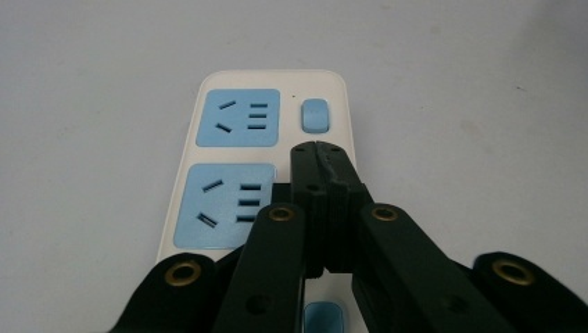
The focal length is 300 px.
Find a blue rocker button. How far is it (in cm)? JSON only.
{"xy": [315, 115], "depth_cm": 12.8}
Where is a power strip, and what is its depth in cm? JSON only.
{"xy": [236, 149], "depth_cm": 12.2}
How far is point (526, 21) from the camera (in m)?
0.211
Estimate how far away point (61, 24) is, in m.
0.225
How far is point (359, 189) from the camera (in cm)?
8.0
